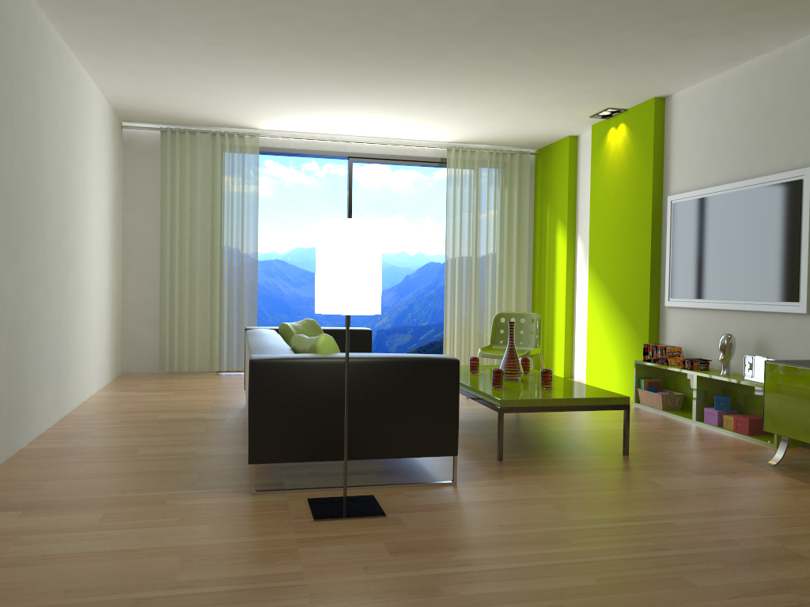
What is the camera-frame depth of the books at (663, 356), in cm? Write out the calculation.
Opposite edges: (643, 352), (682, 357)
Physical size parallel to the image plane ~ 32.8 cm
Size in pixels = sqrt((682 - 643)**2 + (357 - 352)**2) = 39 px
Focal length ~ 700 px
Depth = focal length * physical size / size in pixels = 700 * 32.8 / 39 = 588.7 cm
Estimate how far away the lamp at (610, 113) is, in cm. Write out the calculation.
Opposite edges: (589, 117), (626, 110)
Physical size parallel to the image plane ~ 35.2 cm
Size in pixels = sqrt((626 - 589)**2 + (117 - 110)**2) = 38 px
Depth = focal length * physical size / size in pixels = 700 * 35.2 / 38 = 648.4 cm
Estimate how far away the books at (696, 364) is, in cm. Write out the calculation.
Opposite edges: (683, 363), (709, 365)
Physical size parallel to the image plane ~ 20.3 cm
Size in pixels = sqrt((709 - 683)**2 + (365 - 363)**2) = 26 px
Depth = focal length * physical size / size in pixels = 700 * 20.3 / 26 = 546.5 cm
